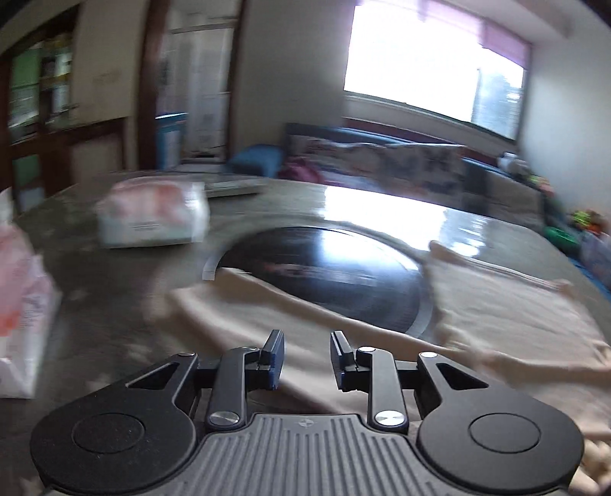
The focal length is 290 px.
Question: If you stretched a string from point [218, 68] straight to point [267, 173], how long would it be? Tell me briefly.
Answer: The Euclidean distance from point [218, 68] to point [267, 173] measures 126.0 inches.

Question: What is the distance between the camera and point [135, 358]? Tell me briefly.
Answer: Point [135, 358] lies at roughly 6.8 inches from the camera.

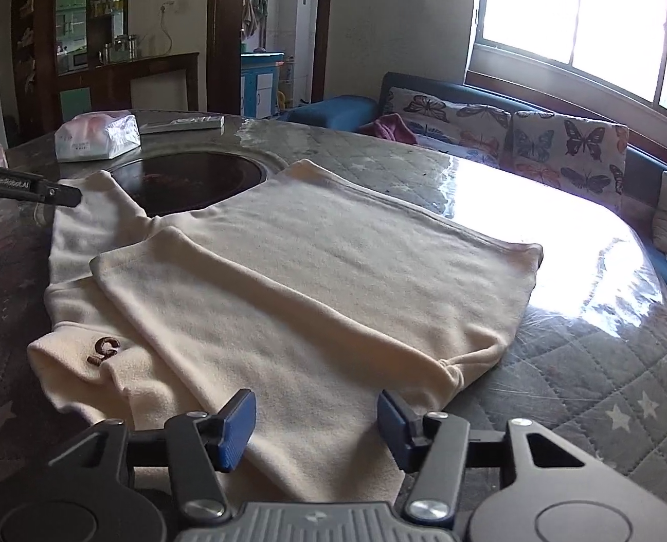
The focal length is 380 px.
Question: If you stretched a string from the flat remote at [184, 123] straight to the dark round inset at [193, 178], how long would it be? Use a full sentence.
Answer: The Euclidean distance from the flat remote at [184, 123] to the dark round inset at [193, 178] measures 10.4 inches.

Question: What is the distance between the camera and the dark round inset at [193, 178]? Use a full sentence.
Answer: The dark round inset at [193, 178] lies at roughly 17.3 inches from the camera.

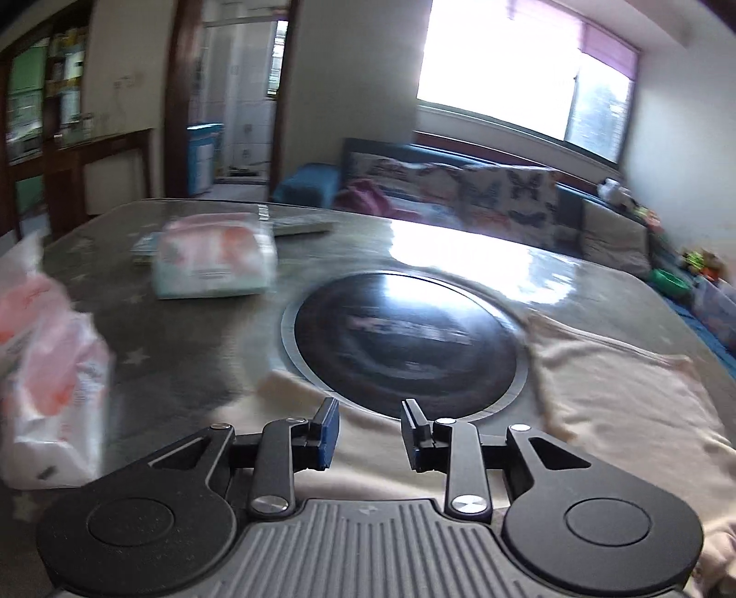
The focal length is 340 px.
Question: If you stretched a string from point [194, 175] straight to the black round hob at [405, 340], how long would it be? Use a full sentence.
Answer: The Euclidean distance from point [194, 175] to the black round hob at [405, 340] measures 119.9 inches.

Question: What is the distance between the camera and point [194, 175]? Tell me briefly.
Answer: Point [194, 175] lies at roughly 100.3 inches from the camera.

